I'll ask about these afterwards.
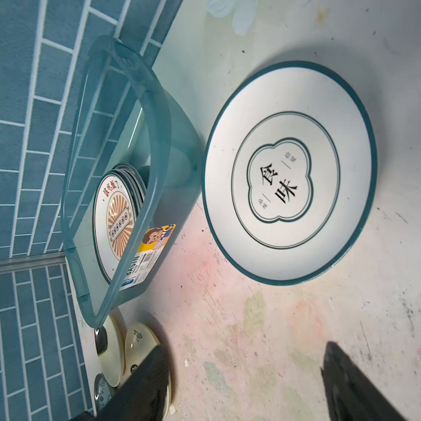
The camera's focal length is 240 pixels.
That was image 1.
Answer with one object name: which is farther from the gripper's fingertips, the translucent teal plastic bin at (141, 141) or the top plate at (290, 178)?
the translucent teal plastic bin

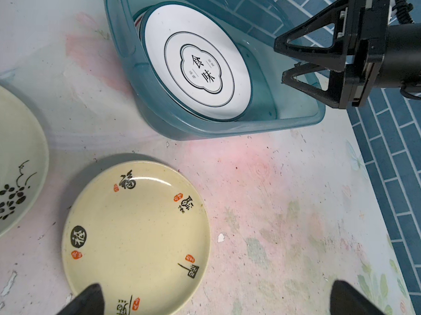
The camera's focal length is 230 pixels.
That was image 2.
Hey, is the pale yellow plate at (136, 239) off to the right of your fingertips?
no

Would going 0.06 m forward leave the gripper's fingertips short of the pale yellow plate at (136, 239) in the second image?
yes

